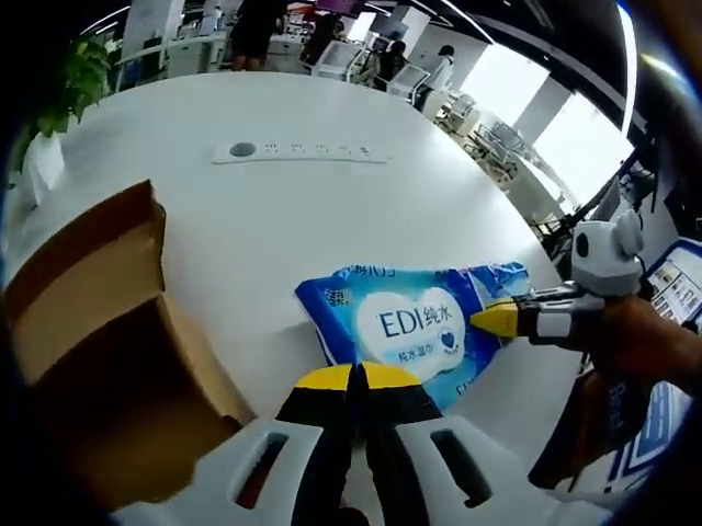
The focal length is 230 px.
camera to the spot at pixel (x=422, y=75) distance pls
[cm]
210.6 cm
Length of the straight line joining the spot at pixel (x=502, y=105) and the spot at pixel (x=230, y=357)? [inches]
207.6 in
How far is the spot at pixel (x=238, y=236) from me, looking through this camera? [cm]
20.9 cm
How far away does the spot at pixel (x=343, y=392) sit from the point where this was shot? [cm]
8.0 cm
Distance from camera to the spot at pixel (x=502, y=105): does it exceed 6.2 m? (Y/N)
N
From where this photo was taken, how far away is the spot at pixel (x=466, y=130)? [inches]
135.8 in
